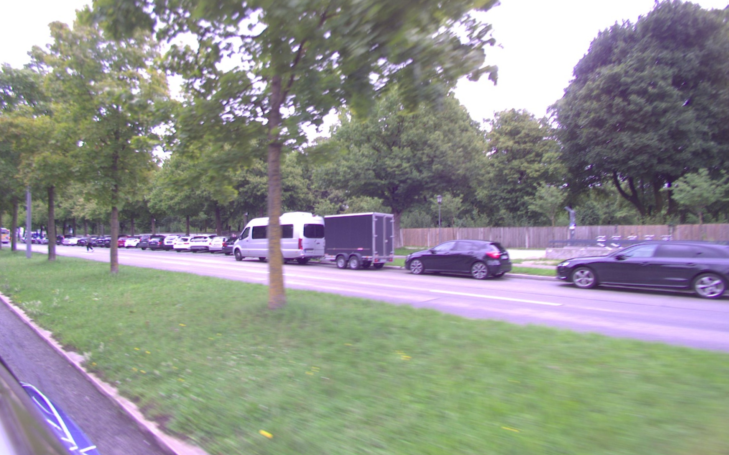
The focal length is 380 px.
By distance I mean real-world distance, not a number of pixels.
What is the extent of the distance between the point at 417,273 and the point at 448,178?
9660mm

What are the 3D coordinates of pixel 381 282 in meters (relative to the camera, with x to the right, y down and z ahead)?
(0.57, 1.77, 12.56)

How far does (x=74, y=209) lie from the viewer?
2804 inches

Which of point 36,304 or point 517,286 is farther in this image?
point 517,286

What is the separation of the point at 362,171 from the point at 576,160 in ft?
70.9

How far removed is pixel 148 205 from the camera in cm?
5065

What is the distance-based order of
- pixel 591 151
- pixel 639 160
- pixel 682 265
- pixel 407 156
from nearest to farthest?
1. pixel 682 265
2. pixel 407 156
3. pixel 639 160
4. pixel 591 151

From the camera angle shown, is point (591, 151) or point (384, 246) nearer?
point (384, 246)

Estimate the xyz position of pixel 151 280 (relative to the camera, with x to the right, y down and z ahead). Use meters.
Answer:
(-6.07, 1.48, 10.83)

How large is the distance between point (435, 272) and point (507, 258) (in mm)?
2706

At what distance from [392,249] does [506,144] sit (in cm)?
2104

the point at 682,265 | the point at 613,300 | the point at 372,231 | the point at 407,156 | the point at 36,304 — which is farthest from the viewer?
the point at 407,156

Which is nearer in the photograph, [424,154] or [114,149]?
[114,149]

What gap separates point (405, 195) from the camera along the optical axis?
1012 inches

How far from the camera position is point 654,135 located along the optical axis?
26.5 meters

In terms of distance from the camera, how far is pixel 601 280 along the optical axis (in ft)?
36.7

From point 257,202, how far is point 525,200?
24.1 metres

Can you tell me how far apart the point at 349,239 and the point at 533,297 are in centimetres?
989

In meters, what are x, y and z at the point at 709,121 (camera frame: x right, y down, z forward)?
(23.96, -7.15, 26.81)

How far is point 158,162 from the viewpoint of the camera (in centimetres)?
1243

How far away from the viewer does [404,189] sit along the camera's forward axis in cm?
2291

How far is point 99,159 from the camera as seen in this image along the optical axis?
11.0 metres

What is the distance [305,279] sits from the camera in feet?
44.6
